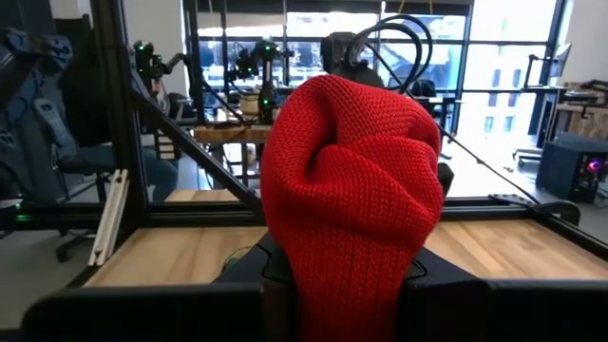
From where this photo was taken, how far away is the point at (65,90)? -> 182.0 centimeters.
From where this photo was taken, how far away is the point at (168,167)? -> 170.4 centimeters.
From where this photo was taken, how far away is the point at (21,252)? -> 196.6 centimeters.
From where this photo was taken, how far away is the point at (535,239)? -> 50.0 centimeters.
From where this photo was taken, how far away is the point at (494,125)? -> 450.4 centimeters.
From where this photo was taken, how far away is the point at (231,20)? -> 410.4 centimeters.
